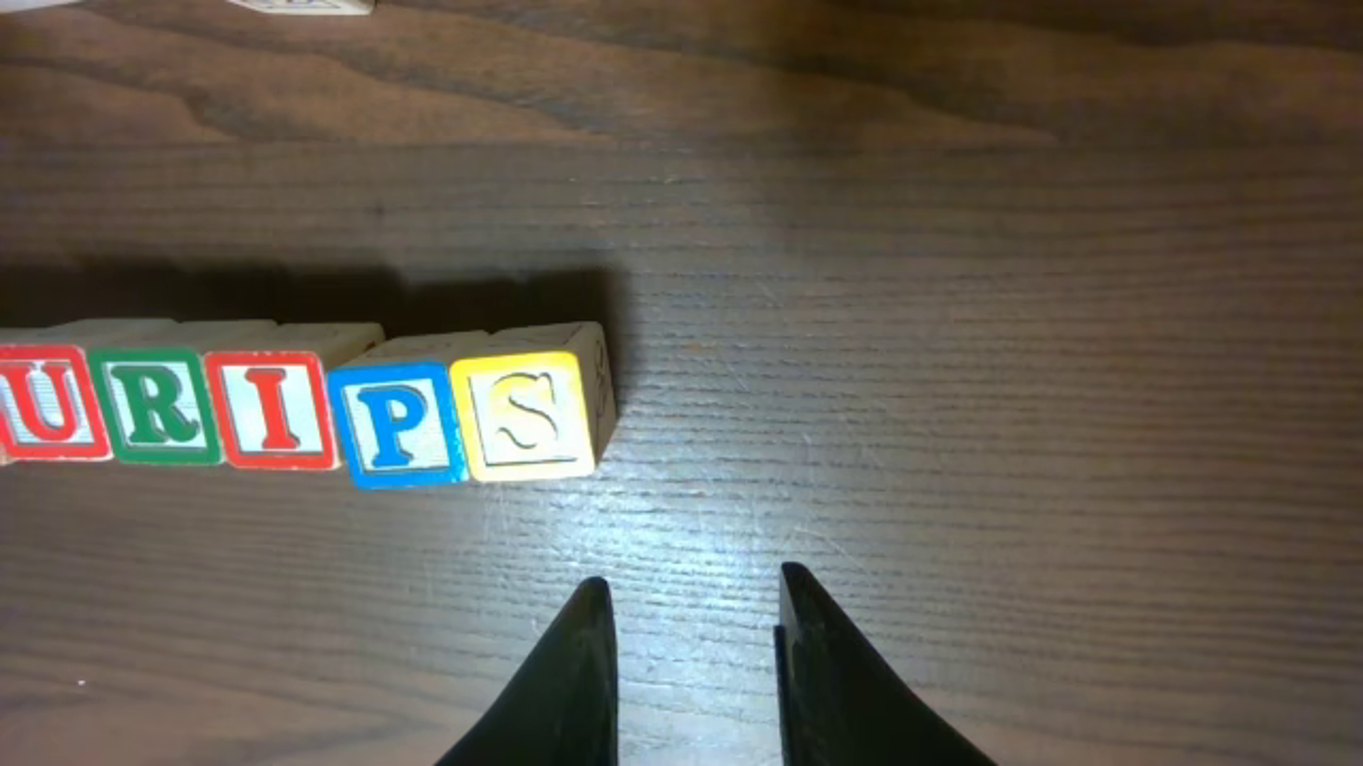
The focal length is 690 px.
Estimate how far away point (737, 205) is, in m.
0.167
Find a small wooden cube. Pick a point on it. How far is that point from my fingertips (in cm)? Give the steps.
Where the fingertips would meet: pixel (673, 633), depth ≈ 9.5 cm
Small wooden cube: pixel (533, 386), depth ≈ 15.2 cm
Ahead = object depth − fingertip depth = 15.2 − 9.5 = 5.7 cm
Right of the fingertips ≈ -3.1 cm
Down from the fingertips ≈ -3.3 cm
Straight-line distance = √(ahead² + right² + down²) = √(5.7² + (-3.1)² + (-3.3)²) = 7.3 cm
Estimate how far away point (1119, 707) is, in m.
0.196
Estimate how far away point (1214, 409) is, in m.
0.170
